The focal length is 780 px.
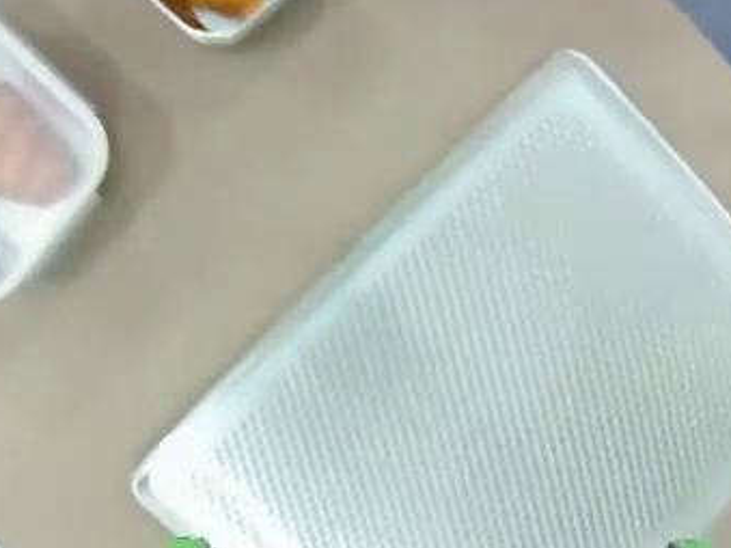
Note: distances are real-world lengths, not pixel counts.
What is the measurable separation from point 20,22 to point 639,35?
16.52 inches

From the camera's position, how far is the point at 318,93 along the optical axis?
48.6 cm

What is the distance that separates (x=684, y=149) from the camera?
1.610ft

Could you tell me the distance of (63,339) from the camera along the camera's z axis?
48.4cm

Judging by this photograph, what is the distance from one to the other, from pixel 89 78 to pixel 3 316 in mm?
165

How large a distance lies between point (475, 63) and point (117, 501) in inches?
14.50

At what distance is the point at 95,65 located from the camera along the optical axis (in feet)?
1.588

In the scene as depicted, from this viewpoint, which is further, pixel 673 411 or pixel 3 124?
pixel 673 411

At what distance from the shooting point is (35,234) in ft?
1.573

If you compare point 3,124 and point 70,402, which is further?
point 70,402

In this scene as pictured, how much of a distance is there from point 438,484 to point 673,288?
203mm

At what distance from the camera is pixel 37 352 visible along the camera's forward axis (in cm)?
48.3

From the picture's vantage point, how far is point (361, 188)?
0.487 m

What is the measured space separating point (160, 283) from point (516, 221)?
0.750 ft

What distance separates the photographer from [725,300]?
49.1cm

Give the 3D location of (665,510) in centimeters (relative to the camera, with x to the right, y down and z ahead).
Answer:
(20.5, 16.1, 49.0)

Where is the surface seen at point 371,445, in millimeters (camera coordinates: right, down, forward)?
(3, 108, 487)

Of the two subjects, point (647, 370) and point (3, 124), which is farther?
point (647, 370)

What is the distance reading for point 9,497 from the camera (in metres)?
0.482

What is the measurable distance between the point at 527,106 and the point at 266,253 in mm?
190

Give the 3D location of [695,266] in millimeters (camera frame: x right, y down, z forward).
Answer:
(220, -8, 491)
